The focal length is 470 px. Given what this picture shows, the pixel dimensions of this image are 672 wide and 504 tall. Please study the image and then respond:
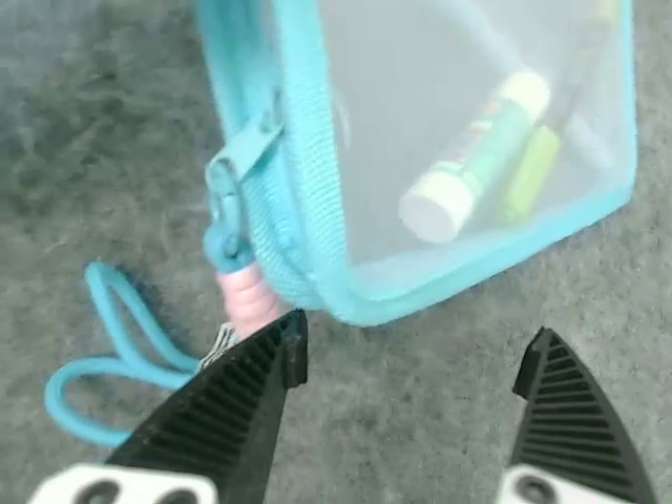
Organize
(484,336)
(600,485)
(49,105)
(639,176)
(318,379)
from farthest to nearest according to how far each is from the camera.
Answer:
(639,176), (484,336), (318,379), (49,105), (600,485)

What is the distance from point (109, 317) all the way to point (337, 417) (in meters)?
0.098

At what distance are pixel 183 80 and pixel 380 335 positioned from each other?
0.130m

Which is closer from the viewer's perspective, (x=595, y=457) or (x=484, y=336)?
(x=595, y=457)

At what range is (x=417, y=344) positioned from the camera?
21.2cm

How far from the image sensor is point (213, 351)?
0.185 meters

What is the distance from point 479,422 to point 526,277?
7.2 centimetres

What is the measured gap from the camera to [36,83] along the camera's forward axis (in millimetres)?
165

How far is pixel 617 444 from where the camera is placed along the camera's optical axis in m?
0.085

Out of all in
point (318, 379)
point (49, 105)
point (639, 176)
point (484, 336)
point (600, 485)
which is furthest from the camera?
point (639, 176)

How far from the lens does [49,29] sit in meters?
0.166

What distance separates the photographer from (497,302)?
22.5 cm

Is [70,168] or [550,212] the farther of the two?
[550,212]

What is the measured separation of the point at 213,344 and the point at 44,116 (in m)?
0.101

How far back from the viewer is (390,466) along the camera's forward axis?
0.684 ft

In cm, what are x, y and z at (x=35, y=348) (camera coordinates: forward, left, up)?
(16.6, 10.9, -3.4)

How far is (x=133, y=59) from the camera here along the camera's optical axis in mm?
174

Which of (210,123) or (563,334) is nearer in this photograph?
(210,123)

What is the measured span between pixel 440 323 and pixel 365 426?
56 millimetres

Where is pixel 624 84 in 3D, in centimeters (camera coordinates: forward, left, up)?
(23.8, -13.9, 8.4)

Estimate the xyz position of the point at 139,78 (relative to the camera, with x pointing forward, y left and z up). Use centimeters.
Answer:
(17.5, 7.6, 6.4)

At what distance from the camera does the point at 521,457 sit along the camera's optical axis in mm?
84

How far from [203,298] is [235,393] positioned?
0.091 m
